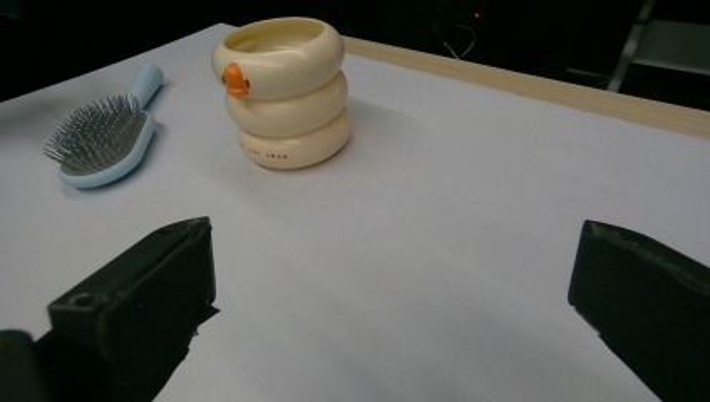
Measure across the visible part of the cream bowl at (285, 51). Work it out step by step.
Physical span ~ 9.6 cm
Edge pixels: (213, 66), (343, 50)
Span in the image = sqrt((343 - 213)**2 + (66 - 50)**2) = 131 px
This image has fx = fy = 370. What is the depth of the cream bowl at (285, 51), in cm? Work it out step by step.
Depth = focal length * physical span / span in the image = 370 * 9.6 / 131 = 27.1 cm
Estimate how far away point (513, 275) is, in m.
0.219
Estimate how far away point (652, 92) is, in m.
1.452
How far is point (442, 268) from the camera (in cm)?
22.7
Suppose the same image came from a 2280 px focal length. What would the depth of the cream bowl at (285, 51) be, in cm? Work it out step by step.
Depth = focal length * physical span / span in the image = 2280 * 9.6 / 131 = 167.1 cm
